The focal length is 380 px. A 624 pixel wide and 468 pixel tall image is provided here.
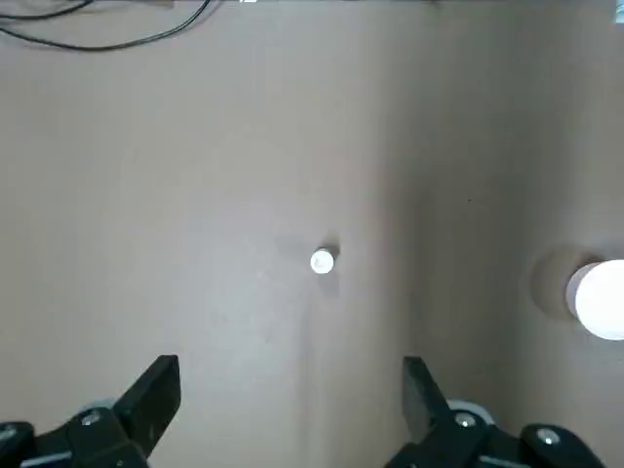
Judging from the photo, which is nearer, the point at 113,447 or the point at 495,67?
the point at 113,447

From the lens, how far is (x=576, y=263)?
1.915ft

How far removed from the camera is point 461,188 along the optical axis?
0.580 m

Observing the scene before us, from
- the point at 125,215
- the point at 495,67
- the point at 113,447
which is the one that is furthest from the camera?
the point at 125,215

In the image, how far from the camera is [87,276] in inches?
24.28

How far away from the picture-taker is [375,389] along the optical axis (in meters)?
0.615

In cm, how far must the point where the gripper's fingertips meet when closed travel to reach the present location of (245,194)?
46.5

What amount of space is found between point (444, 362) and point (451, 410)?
55.4 cm

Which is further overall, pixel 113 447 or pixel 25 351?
pixel 25 351

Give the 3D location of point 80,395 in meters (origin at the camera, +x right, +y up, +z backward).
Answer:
(-0.396, -0.265, -0.637)

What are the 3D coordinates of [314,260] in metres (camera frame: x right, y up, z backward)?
(0.001, -0.031, -0.553)

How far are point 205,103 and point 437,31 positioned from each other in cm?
36.7

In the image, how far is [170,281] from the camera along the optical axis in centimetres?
61.2

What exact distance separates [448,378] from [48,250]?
0.686 metres

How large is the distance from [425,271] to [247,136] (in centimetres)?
34.9

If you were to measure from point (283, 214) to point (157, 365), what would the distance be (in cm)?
47.4

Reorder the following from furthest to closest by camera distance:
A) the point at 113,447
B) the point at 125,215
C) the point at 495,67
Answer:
the point at 125,215
the point at 495,67
the point at 113,447

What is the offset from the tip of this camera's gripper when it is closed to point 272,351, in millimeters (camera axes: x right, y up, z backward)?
(-59, -132, -460)

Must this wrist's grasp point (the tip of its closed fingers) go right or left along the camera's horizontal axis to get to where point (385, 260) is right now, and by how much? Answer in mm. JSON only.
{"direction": "right", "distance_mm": 121}

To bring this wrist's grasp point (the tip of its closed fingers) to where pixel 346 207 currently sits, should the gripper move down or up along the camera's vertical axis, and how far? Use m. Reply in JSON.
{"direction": "up", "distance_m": 0.101}

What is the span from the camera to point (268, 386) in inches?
24.47

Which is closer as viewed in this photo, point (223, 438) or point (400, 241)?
point (400, 241)

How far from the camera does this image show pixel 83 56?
1.914 feet

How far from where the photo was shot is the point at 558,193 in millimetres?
574

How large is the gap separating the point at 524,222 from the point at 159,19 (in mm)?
642

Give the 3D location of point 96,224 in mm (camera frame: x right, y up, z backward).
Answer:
(-352, 24, -608)

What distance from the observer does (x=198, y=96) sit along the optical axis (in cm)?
58.3
